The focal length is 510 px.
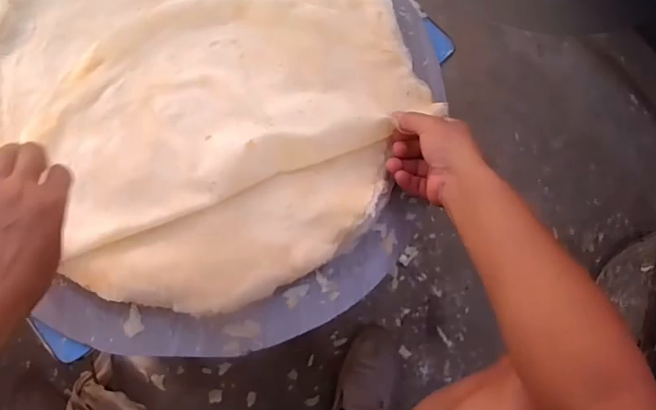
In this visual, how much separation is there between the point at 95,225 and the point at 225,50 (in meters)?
0.238

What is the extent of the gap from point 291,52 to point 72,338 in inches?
14.80

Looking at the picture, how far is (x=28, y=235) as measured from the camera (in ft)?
0.989

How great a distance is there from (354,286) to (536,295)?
21.4 centimetres

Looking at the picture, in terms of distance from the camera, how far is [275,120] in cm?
49.5

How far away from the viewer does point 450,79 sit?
102.5 cm

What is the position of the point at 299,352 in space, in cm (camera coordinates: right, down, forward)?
(-4.2, 23.5, 78.3)

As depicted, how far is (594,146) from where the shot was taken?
1.078m

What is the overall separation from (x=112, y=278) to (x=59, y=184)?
126mm

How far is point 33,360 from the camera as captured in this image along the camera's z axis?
2.226 feet

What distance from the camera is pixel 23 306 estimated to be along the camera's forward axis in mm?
300

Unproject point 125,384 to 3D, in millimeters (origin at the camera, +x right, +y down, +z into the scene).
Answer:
(-306, 282, 704)

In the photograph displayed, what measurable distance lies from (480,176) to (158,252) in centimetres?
30.0

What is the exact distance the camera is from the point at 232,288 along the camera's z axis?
0.453 metres

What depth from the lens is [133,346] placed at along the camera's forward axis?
1.472ft

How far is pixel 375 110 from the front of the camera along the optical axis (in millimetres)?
528

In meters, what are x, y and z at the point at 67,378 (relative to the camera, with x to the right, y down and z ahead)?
(-0.406, 0.282, 0.693)

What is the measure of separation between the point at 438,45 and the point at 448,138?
221 millimetres
